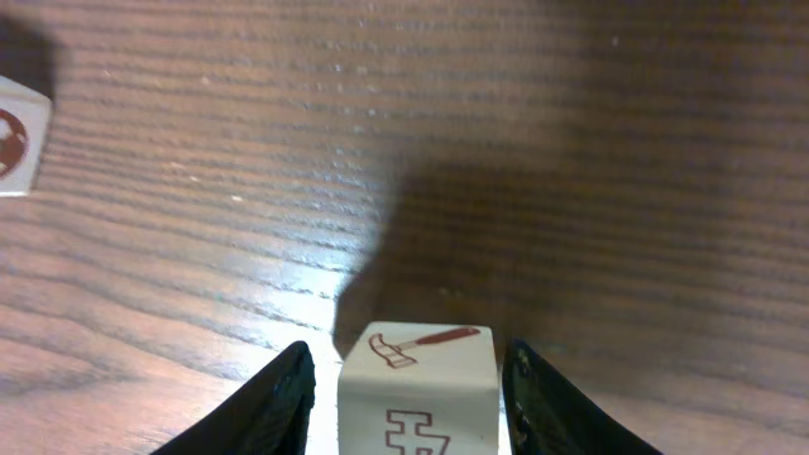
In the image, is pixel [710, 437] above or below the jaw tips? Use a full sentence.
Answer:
Pixel [710, 437] appears below the jaw tips in the image.
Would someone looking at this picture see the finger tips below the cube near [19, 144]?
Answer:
Yes.
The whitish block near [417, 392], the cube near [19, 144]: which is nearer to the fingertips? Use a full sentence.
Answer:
Measured against the whitish block near [417, 392] and the cube near [19, 144], the gripper tips sit closer to the whitish block.
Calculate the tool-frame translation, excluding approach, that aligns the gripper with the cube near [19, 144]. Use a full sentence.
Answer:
Aligning the claw with the cube near [19, 144] in the tool frame takes 10.4 cm to the left and 4.5 cm up.
